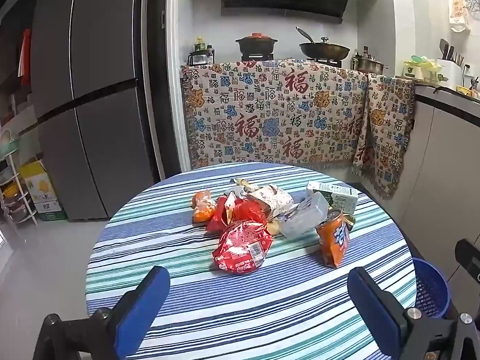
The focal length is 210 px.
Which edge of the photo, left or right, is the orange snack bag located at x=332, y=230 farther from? left
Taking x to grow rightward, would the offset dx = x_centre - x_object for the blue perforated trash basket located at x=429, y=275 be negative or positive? negative
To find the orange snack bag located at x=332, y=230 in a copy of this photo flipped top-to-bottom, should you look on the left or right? right
